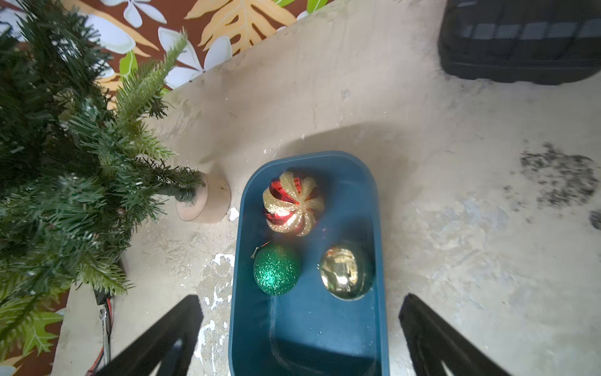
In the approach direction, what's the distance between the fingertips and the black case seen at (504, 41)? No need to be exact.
approx. 16 centimetres
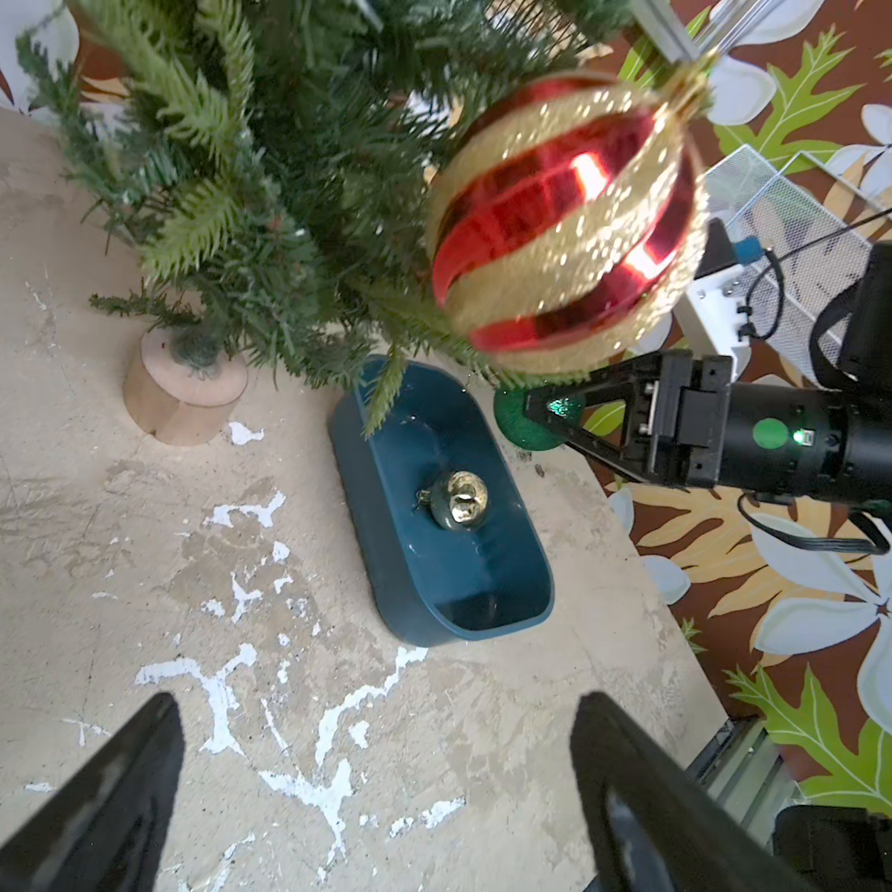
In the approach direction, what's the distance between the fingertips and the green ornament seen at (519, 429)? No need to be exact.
approx. 23 centimetres
